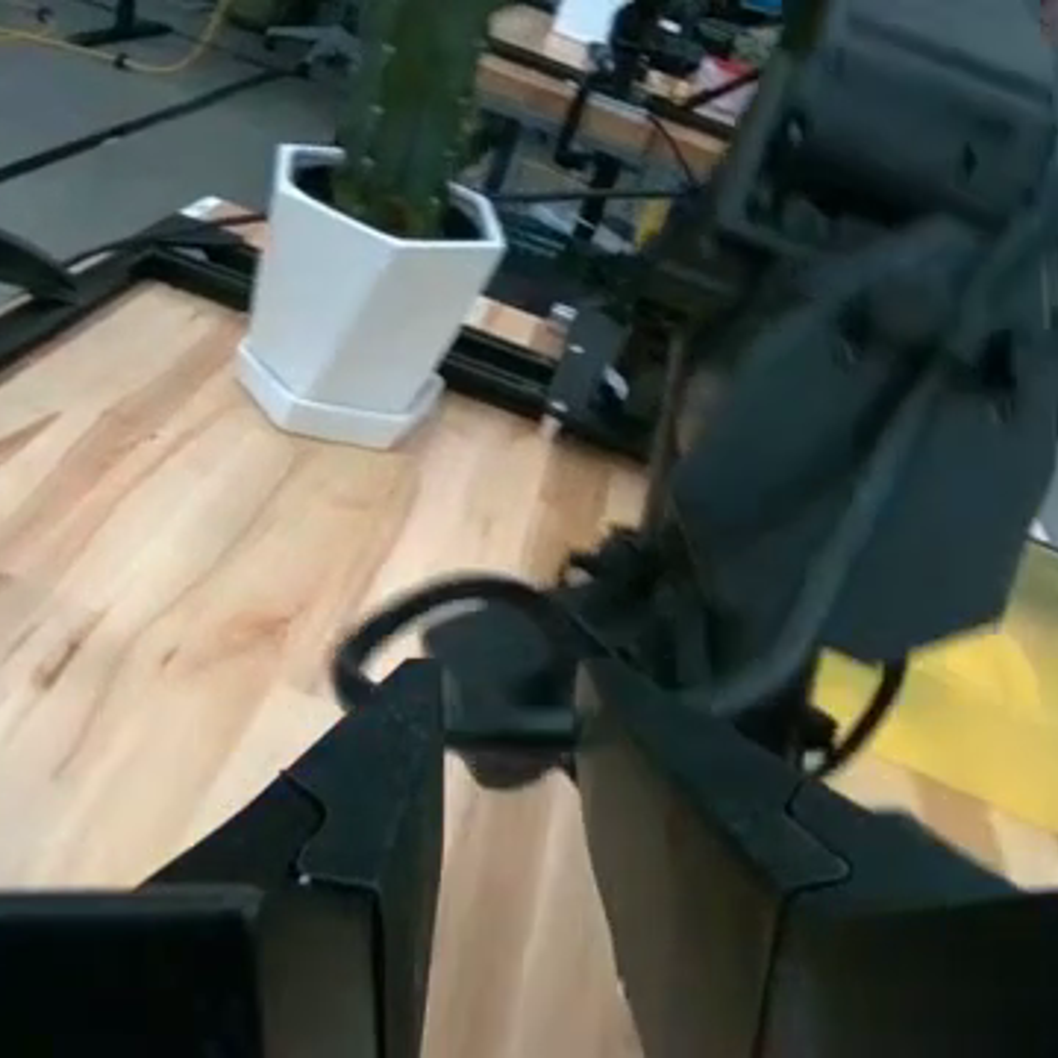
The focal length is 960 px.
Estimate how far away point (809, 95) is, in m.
0.224
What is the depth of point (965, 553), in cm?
18.0
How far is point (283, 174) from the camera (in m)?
0.520
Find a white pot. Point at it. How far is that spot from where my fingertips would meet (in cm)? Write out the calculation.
Where the fingertips would meet: pixel (523, 705), depth: about 11.0 cm
White pot: pixel (365, 295), depth: about 51.7 cm
Forward = object depth - fingertip depth = 51.7 - 11.0 = 40.7 cm
Right of the fingertips: about -4.8 cm
Down from the fingertips: about -15.1 cm
Straight-line distance = sqrt(forward^2 + right^2 + down^2) = sqrt(40.7^2 + (-4.8)^2 + (-15.1)^2) = 43.7 cm
